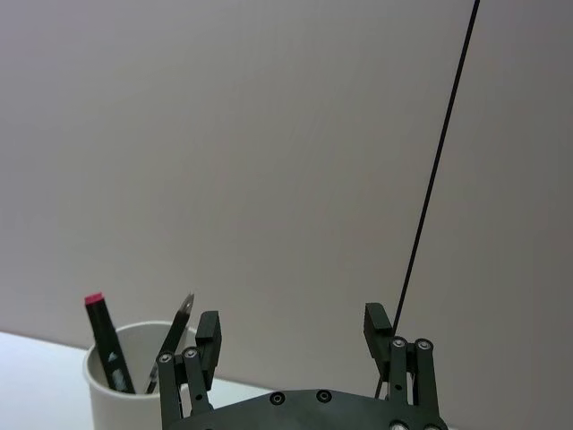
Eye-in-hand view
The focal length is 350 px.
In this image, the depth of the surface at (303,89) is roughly 33 centimetres.
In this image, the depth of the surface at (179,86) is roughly 34 centimetres.
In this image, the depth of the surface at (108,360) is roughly 25 centimetres.
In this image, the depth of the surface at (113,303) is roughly 40 centimetres.
